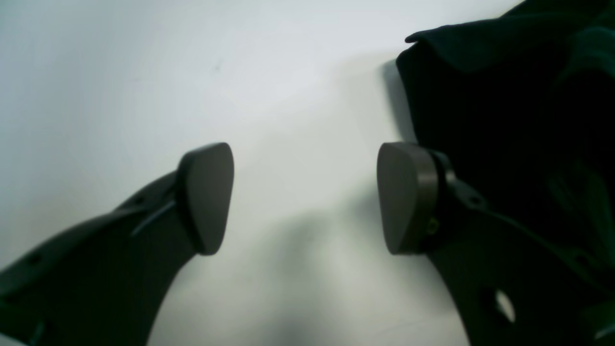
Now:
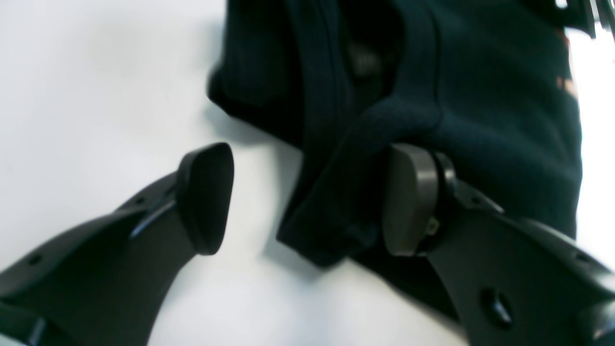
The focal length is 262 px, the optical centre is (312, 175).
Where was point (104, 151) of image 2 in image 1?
[287, 57]
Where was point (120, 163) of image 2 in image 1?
[299, 68]
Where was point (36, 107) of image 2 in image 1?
[240, 15]
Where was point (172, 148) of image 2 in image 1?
[342, 63]
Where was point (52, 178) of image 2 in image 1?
[247, 71]
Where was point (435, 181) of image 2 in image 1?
on the gripper
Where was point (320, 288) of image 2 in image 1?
hidden
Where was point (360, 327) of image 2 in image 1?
hidden
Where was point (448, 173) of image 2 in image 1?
on the gripper
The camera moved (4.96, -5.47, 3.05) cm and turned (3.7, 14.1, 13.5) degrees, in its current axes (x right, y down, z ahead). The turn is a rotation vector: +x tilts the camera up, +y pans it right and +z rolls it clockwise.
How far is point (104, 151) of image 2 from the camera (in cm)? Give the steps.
Same point in image 1: (287, 57)
Lens distortion: small
Corrected for the turn = (287, 57) rotated by (-3.7, -14.1, -13.5) degrees = (194, 87)
Shift in x = 194 − 104 = 90 px
Pixels from centre = 194 − 312 = -118 px
Depth = (focal length × move right − pixels from centre × move ahead) / shift = (262 × 4.96 − (-118) × 3.05) / 90 = (1299.52 − (-359.9)) / 90 = 1659.42 / 90 = 18.4 cm
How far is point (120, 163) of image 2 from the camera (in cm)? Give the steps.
Same point in image 1: (299, 68)
Lens distortion: small
Corrected for the turn = (299, 68) rotated by (-3.7, -14.1, -13.5) degrees = (210, 96)
Shift in x = 210 − 120 = 90 px
Pixels from centre = 210 − 312 = -102 px
Depth = (focal length × move right − pixels from centre × move ahead) / shift = (262 × 4.96 − (-102) × 3.05) / 90 = (1299.52 − (-311.1)) / 90 = 1610.62 / 90 = 17.9 cm
